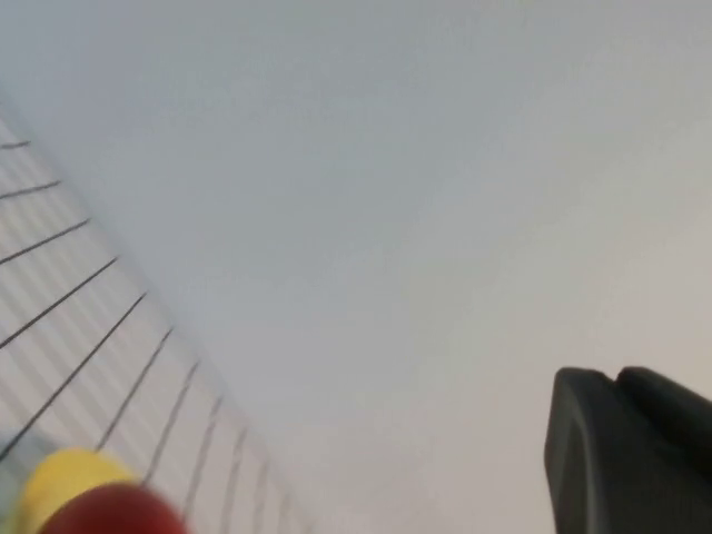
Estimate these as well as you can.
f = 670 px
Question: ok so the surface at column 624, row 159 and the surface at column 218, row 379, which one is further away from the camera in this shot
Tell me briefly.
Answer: It's the surface at column 218, row 379.

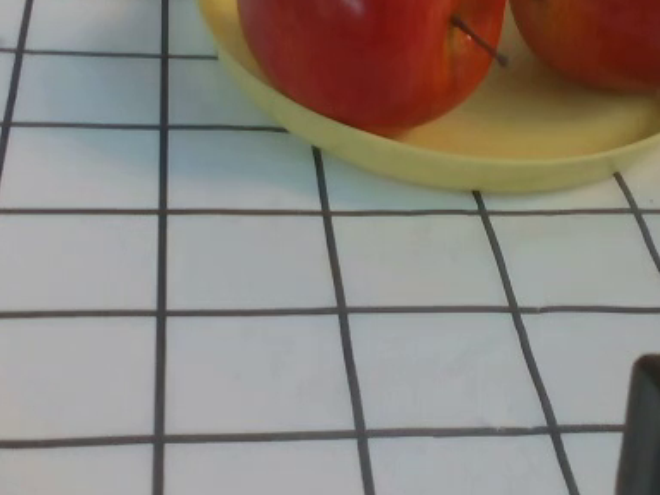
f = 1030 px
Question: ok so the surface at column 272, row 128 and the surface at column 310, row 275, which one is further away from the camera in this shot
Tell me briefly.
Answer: It's the surface at column 272, row 128.

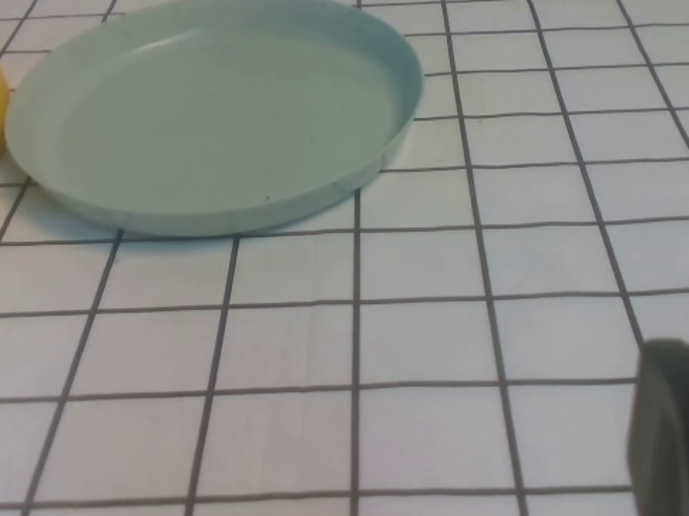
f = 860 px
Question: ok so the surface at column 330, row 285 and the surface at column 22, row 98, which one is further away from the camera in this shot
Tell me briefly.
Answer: It's the surface at column 22, row 98.

